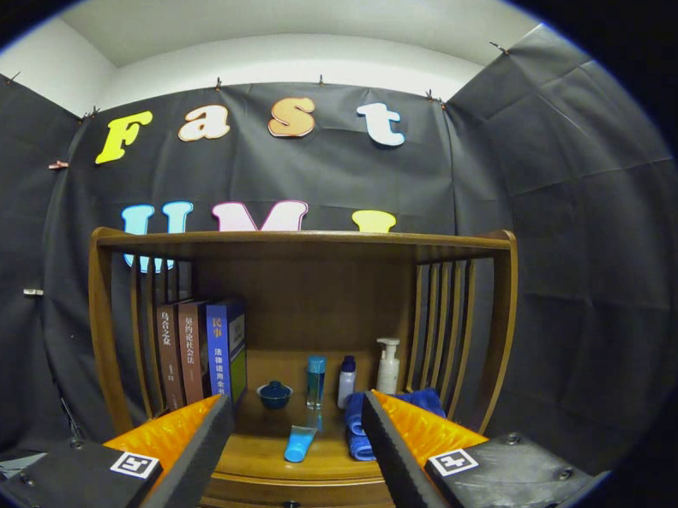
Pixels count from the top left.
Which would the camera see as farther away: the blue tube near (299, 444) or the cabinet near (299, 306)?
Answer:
cabinet
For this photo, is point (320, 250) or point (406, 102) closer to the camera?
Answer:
point (320, 250)
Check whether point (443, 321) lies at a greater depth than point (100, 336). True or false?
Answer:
true
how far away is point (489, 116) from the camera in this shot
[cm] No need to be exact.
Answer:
93
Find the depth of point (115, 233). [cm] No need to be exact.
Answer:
28
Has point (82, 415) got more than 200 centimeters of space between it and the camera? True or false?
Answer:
false
